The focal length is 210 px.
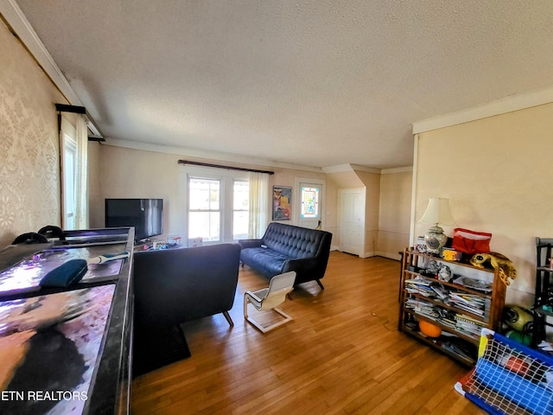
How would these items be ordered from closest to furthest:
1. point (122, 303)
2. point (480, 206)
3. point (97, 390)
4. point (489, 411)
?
point (97, 390) → point (122, 303) → point (489, 411) → point (480, 206)

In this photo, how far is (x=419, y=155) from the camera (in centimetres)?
246

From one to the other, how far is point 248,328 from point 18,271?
1923 millimetres

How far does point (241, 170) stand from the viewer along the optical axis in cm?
461

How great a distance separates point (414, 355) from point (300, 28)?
2685mm

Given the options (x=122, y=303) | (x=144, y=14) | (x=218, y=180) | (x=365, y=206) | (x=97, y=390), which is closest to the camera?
(x=97, y=390)

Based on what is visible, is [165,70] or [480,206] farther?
[480,206]

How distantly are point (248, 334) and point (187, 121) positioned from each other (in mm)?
2523

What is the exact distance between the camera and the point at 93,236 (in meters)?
1.53

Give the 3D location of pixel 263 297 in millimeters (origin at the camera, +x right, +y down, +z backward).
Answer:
(-130, 934, -2209)

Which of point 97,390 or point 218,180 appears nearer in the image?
point 97,390

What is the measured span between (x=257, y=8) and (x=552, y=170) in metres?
2.46

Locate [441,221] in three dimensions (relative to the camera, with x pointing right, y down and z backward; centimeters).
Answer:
(157, 14, -203)

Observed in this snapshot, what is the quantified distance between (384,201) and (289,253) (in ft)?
11.1

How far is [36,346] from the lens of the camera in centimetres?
40

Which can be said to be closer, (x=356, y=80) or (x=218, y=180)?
(x=356, y=80)

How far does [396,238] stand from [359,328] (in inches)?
146

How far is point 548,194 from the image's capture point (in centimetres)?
170

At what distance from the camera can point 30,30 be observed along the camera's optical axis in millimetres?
1229

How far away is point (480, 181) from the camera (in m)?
2.02

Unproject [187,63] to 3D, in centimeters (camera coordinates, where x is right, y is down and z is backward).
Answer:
(-63, -103, -152)

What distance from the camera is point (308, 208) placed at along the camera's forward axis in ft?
18.8

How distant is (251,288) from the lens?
10.7 feet
